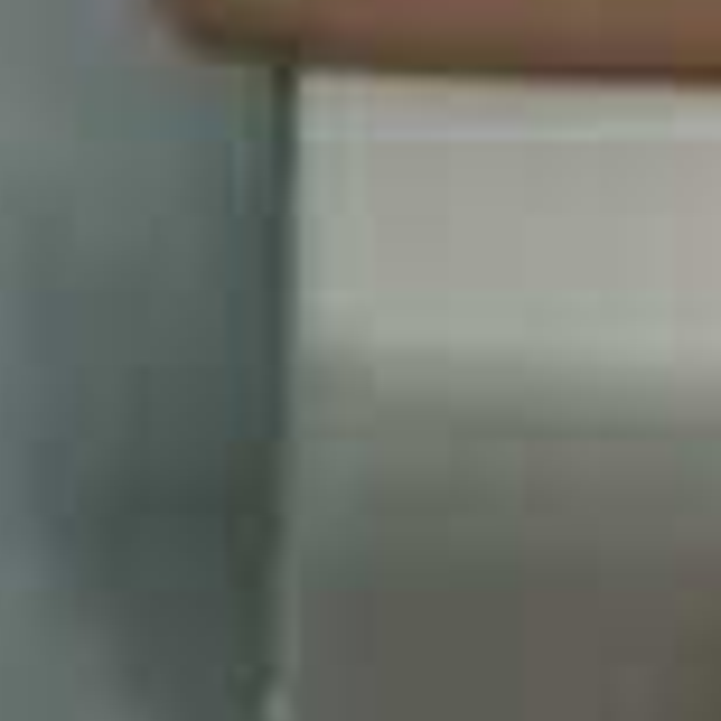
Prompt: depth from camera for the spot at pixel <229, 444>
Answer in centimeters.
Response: 7.5cm

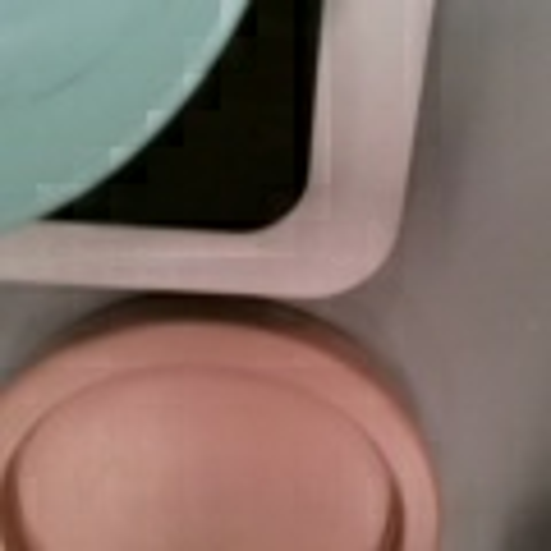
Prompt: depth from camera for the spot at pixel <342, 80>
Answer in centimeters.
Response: 13.3cm

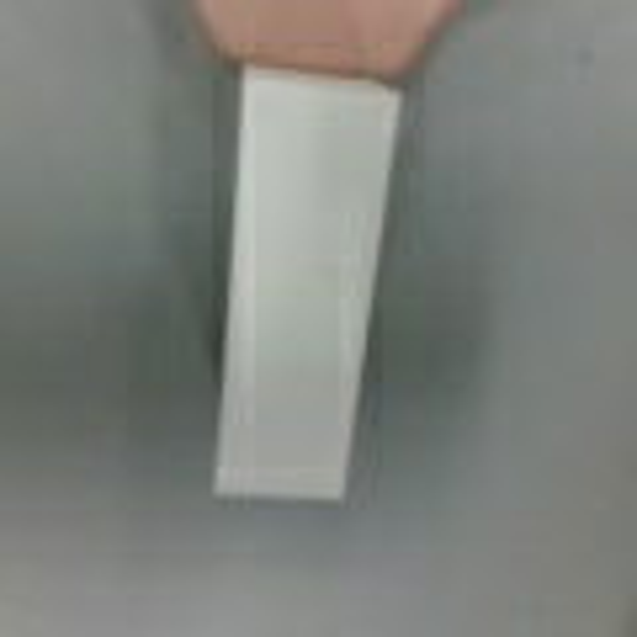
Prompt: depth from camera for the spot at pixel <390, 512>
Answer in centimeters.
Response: 16.8cm

